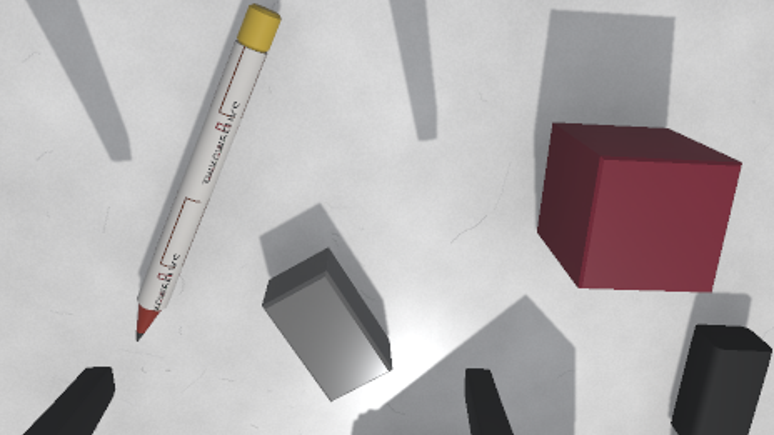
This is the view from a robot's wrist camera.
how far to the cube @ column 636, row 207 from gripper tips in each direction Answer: Move 9.0 centimeters to the right, 3.8 centimeters up and 2.0 centimeters forward.
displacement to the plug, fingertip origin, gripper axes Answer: The plug is 13.8 centimeters to the right, 3.9 centimeters down and 4.5 centimeters forward.
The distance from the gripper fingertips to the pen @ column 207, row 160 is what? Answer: 6.7 centimeters in a straight line.
